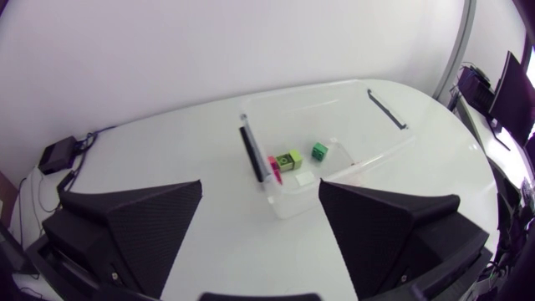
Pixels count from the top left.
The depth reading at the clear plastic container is 0.45 m.
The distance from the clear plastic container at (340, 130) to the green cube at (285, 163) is 0.17 m.
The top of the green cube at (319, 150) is 0.03 m above the work surface.
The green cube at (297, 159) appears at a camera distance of 0.41 m.
